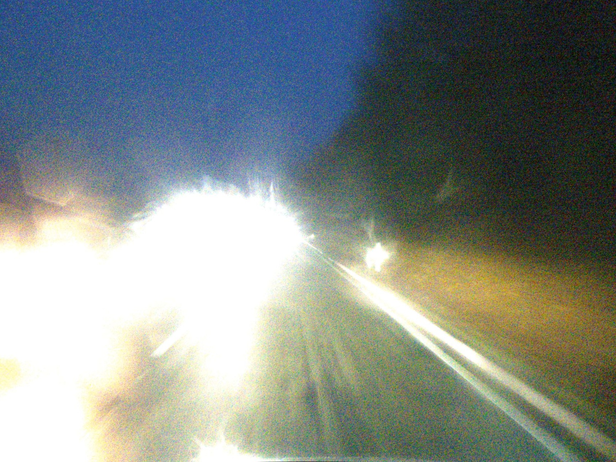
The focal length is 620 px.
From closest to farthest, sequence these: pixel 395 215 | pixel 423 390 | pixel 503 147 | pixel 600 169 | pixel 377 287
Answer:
pixel 423 390 < pixel 600 169 < pixel 377 287 < pixel 503 147 < pixel 395 215

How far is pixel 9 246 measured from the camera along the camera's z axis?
7.78m

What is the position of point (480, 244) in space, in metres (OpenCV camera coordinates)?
(3.99, 0.30, 14.39)

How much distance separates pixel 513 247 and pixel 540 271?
229cm

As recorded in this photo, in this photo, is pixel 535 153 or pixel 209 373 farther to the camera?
pixel 535 153

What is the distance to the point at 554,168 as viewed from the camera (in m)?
15.6

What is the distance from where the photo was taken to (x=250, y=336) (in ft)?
29.6

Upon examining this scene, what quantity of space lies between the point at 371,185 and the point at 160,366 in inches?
1643

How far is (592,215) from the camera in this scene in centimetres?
1067

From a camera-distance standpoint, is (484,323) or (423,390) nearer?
(423,390)

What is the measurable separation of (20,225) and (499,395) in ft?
19.5

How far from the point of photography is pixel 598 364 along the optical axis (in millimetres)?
6503

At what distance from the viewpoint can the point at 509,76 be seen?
16.4 metres

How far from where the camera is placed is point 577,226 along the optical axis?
10702 millimetres

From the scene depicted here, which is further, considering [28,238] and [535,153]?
[535,153]

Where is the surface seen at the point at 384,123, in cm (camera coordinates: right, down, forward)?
(401, -535, 3245)

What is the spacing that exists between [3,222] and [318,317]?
17.6 feet

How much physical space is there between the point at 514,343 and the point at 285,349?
2965 mm

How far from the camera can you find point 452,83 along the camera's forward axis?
23.7 meters

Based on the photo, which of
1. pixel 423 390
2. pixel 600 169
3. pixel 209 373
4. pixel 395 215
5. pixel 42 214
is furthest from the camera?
pixel 395 215

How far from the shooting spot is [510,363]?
6.80 meters

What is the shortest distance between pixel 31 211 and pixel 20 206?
5.5 inches

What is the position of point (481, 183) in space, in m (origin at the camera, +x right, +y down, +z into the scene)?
(5.84, -1.52, 20.89)
